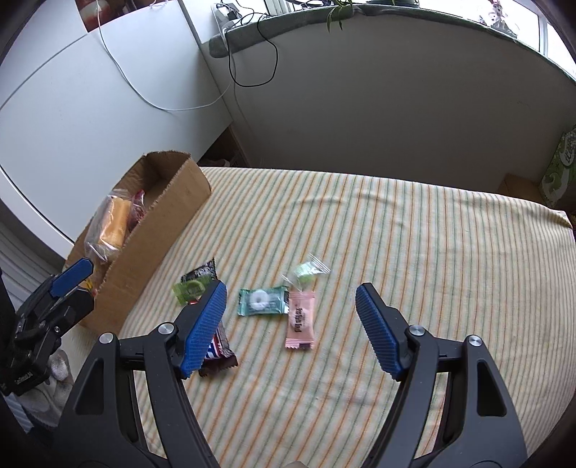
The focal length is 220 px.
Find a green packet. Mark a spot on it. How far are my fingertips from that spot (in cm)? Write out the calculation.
Where the fingertips would meet: pixel (290, 289), depth ≈ 12.9 cm
Green packet: pixel (273, 299), depth ≈ 18.2 cm
Forward = object depth − fingertip depth = 18.2 − 12.9 = 5.3 cm
Right of the fingertips ≈ -1.5 cm
Down from the fingertips ≈ 2.5 cm
Straight-line distance = √(forward² + right² + down²) = √(5.3² + (-1.5)² + 2.5²) = 6.0 cm
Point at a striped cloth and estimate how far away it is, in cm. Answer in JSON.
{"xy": [450, 280], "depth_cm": 15.0}
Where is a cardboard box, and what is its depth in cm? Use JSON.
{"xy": [175, 185], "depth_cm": 22.6}
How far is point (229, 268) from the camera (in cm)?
21.6
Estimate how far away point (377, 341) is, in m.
0.080
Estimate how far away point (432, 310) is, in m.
0.143
